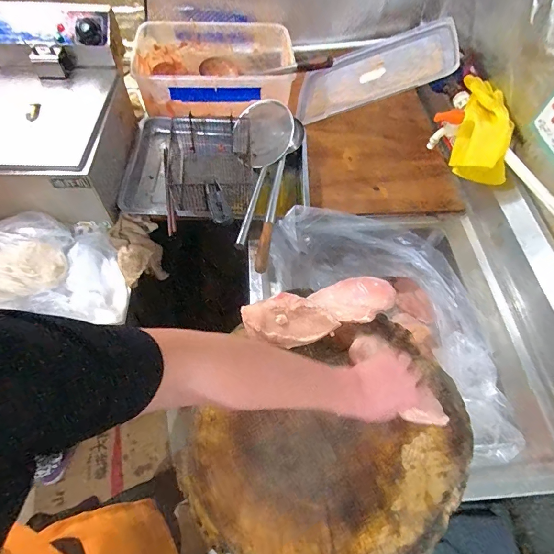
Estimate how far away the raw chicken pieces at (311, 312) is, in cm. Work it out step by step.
Edge pixels: (244, 329), (396, 296)
Actual size ≈ 27.9 cm
Apparent size = √((396 − 244)² + (329 − 296)²) = 156 px
Focal length ≈ 370 px
Depth = focal length × actual size ÷ apparent size = 370 × 27.9 ÷ 156 = 66.2 cm
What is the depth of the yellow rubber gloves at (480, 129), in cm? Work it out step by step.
Edge pixels: (489, 81), (470, 181)
Actual size ≈ 22.8 cm
Apparent size = √((489 − 470)² + (181 − 81)²) = 102 px
Depth = focal length × actual size ÷ apparent size = 370 × 22.8 ÷ 102 = 82.7 cm
